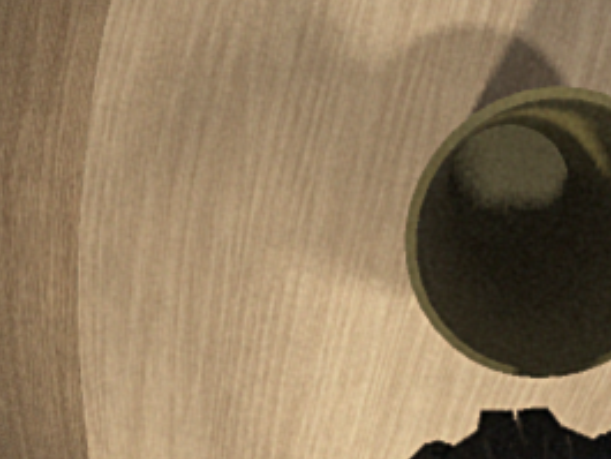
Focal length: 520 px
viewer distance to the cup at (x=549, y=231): 8.2 in
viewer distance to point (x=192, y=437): 11.4 in
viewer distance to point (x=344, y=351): 9.9 in
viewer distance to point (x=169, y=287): 10.4 in
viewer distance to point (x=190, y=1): 8.8 in
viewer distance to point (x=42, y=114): 36.9 in
